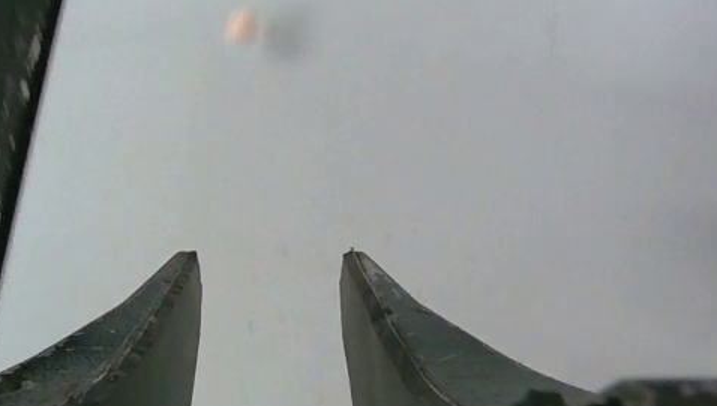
pixel 132,321 camera distance	9.6 cm
depth at pixel 380,340	9.6 cm
pixel 72,306 observed depth	35.5 cm
pixel 60,363 → pixel 665,258 length	42.3 cm
camera depth of pixel 665,258	43.4 cm
pixel 257,3-pixel 60,363 closer to camera	pixel 60,363
lens-to-pixel 183,232 distance	37.3 cm
